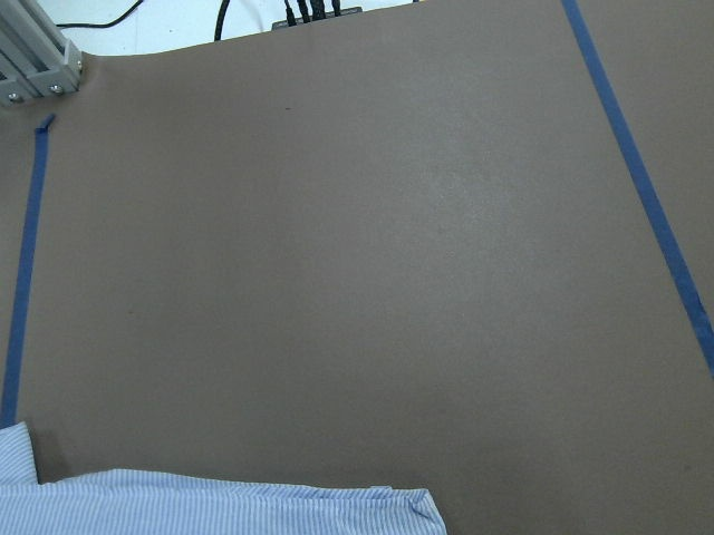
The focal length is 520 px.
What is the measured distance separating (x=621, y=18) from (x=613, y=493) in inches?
12.61

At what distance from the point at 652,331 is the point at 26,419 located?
36.2 centimetres

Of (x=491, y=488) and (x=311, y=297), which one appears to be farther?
(x=311, y=297)

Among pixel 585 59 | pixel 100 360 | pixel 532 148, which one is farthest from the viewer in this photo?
pixel 585 59

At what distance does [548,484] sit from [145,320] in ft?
0.81

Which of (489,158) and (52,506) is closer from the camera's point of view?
(52,506)

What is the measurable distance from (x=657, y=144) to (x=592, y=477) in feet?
0.69

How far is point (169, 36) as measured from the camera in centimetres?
55.8

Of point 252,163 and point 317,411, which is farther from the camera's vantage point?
point 252,163

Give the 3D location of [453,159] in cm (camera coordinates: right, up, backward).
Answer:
(6.3, 7.0, -34.0)

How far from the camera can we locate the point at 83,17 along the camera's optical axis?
1.923ft

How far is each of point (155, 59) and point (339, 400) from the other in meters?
0.30

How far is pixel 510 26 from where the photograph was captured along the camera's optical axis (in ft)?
1.25

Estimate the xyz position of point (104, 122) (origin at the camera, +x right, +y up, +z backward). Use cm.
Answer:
(-19.0, 10.7, -38.5)

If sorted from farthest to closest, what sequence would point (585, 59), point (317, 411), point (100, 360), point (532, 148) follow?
point (585, 59) > point (532, 148) > point (100, 360) > point (317, 411)

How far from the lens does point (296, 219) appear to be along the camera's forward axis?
336 millimetres

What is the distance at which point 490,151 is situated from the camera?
340 mm

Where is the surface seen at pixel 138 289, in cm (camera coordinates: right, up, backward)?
(-13.9, -1.5, -32.8)

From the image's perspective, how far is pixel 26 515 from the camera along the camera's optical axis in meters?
0.28

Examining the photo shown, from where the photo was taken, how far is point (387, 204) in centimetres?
33.2

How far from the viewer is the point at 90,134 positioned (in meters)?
0.38

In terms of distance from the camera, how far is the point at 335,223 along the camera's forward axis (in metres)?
0.33

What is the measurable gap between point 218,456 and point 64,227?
0.19 m
